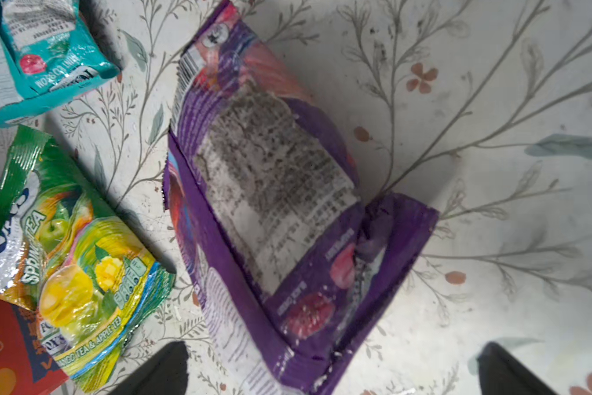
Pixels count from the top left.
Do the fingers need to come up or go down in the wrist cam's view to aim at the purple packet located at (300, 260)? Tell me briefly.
Camera frame says up.
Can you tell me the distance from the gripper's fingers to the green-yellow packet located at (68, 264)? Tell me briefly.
roughly 9.0 in
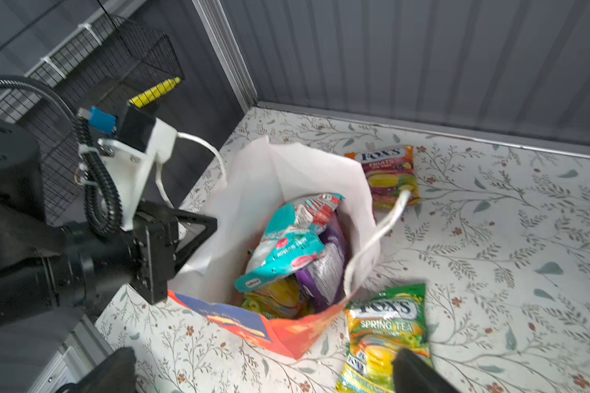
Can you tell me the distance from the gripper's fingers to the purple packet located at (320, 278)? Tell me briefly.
roughly 8.7 in
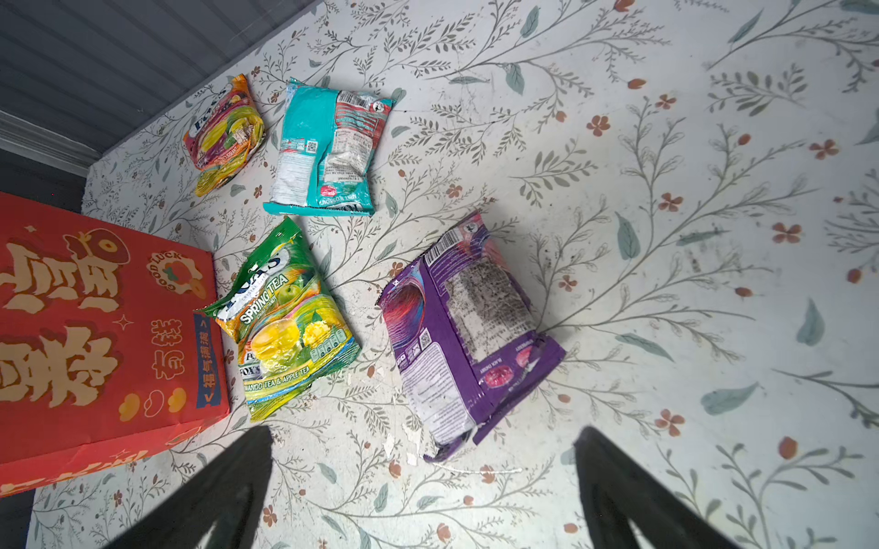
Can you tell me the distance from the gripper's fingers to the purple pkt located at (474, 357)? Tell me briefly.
roughly 4.5 in
